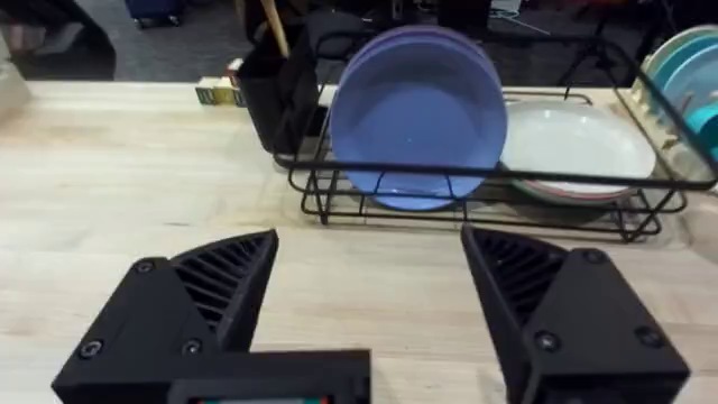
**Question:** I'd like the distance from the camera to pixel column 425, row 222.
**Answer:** I'd say 44.3 centimetres.

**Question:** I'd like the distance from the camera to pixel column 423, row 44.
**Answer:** I'd say 37.3 centimetres.

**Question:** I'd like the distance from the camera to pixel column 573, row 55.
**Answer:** I'd say 271.1 centimetres.

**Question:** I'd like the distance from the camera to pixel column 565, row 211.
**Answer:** I'd say 45.2 centimetres.

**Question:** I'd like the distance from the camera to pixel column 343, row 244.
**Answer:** I'd say 42.6 centimetres.

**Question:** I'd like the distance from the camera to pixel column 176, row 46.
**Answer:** I'd say 299.7 centimetres.

